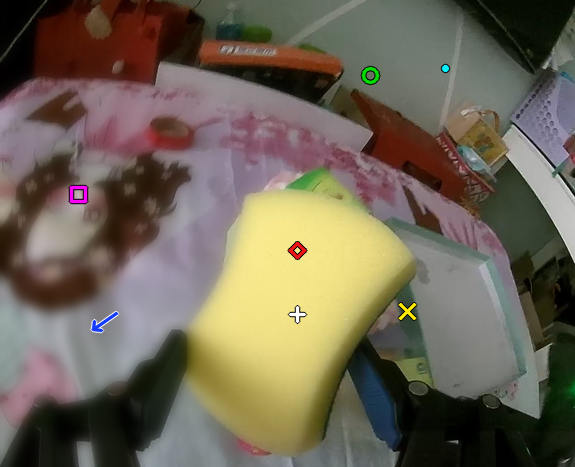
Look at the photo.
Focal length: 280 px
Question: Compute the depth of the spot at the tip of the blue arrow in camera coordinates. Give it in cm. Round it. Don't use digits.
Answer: Fourteen centimetres.

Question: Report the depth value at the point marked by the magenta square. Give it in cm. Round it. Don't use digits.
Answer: Nineteen centimetres.

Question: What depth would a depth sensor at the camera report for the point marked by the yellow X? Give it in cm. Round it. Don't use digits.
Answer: Twenty-six centimetres.

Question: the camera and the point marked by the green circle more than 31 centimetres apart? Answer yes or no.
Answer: Yes.

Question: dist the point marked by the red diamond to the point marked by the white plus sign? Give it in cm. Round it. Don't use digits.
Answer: Two centimetres.

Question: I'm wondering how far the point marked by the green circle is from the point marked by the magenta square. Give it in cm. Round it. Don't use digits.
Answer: Seventy-six centimetres.

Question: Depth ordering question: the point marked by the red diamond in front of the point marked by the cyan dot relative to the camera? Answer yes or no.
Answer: Yes.

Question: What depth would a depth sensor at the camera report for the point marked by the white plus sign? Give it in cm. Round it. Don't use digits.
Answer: Eight centimetres.

